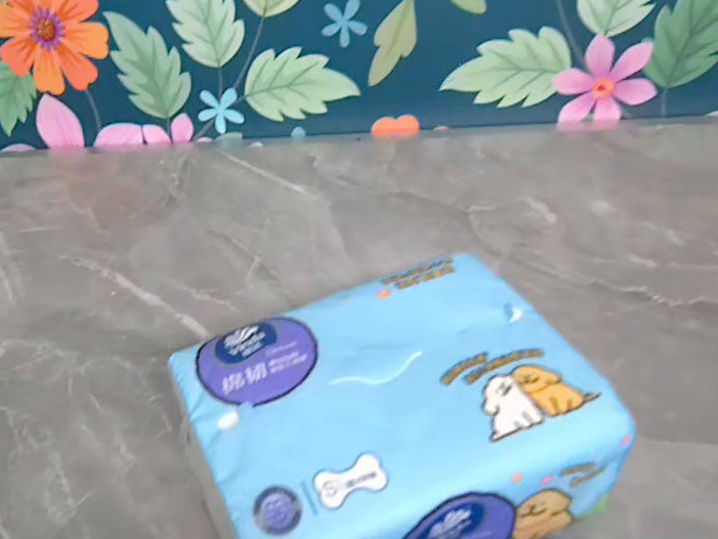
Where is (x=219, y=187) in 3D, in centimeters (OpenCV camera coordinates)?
(-9.4, -4.9, 44.3)

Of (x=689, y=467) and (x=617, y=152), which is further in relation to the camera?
(x=617, y=152)

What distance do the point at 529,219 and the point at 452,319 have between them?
6.27 inches

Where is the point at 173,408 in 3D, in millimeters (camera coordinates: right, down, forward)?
(-90, 62, 312)

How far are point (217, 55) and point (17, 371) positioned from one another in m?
0.253

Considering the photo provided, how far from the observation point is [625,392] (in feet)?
1.061

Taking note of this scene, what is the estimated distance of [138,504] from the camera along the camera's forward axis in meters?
0.275

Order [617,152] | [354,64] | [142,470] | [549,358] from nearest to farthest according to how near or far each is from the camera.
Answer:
[549,358] < [142,470] < [617,152] < [354,64]

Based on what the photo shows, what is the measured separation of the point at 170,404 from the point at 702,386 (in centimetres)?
23.4

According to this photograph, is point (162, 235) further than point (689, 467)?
Yes

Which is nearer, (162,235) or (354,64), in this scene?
(162,235)

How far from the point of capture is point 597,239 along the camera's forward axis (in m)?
0.400

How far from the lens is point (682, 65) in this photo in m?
0.498

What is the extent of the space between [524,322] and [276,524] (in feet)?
0.387

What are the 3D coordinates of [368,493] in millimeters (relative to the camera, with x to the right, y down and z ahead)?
(1, 66, 217)

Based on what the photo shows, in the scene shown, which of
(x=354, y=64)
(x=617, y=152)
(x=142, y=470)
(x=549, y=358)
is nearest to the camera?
(x=549, y=358)

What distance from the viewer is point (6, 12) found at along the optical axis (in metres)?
0.457

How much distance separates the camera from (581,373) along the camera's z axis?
0.830 feet

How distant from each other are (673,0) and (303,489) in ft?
1.280

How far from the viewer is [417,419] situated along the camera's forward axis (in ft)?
0.773

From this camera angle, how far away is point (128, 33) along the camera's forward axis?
468 mm

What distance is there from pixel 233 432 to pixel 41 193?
0.292 meters

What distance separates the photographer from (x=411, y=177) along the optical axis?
0.444 metres
